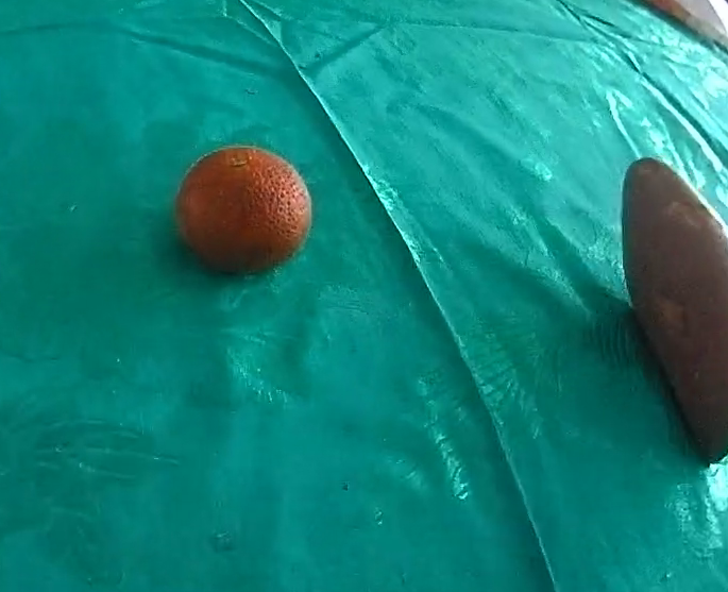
Input: Give the pixel coordinates of the green tablecloth.
Output: (66,407)
Input: Would you say the point at (474,287) or the point at (599,141) is farther from the camera?
Output: The point at (599,141).
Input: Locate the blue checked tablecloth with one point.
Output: I can't tell, because I don't see any blue checked tablecloth.
